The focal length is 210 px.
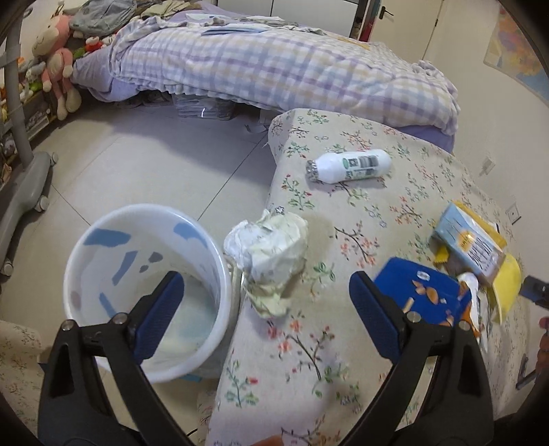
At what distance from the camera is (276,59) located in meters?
0.405

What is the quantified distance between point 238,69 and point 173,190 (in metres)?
0.401

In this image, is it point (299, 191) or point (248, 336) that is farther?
point (299, 191)

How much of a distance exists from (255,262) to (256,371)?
0.092 meters

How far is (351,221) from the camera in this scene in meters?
0.219

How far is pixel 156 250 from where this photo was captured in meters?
0.282

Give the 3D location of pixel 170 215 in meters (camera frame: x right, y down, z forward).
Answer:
(-0.106, 0.000, 0.216)

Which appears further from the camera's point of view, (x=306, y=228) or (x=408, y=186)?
(x=408, y=186)

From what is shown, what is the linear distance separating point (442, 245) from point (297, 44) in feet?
1.703

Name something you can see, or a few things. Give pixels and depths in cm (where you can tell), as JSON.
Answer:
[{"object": "crumpled pale paper wad", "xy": [269, 256], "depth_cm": 13.8}, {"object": "white bottle", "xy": [350, 166], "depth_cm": 23.0}, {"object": "blue snack bag", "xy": [422, 288], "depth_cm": 14.3}, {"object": "floral table", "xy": [343, 213], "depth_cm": 22.5}, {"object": "white bin", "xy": [148, 292]}, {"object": "checked quilt", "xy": [281, 69], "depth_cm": 41.0}]

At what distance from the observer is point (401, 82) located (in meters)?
0.330

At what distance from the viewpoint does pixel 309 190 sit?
244 mm

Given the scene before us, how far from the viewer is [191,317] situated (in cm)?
31.3

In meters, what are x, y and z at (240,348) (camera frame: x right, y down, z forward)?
(-0.021, 0.107, 0.146)

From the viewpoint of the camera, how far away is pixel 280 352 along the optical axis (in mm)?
143

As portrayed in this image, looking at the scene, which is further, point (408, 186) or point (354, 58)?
point (354, 58)

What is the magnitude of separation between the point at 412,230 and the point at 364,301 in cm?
19.6

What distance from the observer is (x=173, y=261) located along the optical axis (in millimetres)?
312
